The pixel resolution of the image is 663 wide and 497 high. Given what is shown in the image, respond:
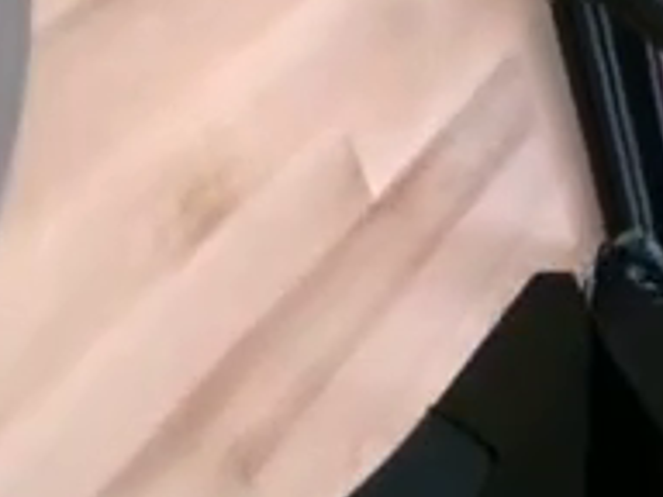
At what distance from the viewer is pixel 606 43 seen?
0.57 m

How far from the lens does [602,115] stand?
23.08 inches

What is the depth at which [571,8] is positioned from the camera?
21.63 inches

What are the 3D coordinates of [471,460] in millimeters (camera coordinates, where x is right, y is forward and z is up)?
(9, 69, -13)

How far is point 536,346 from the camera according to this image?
87 mm

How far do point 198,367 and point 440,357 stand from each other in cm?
15.0

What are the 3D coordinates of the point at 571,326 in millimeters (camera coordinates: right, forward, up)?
(20, 91, -6)

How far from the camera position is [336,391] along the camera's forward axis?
45.9 cm

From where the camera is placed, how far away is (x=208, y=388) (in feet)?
1.32

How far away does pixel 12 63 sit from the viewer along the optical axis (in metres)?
0.32

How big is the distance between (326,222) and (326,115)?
42 mm

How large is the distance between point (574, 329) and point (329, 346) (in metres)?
0.36

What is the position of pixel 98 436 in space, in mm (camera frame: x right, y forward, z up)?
(-71, 369, -58)

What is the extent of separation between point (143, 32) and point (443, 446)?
0.999 feet

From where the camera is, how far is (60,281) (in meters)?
0.35

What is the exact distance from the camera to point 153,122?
36.7 cm
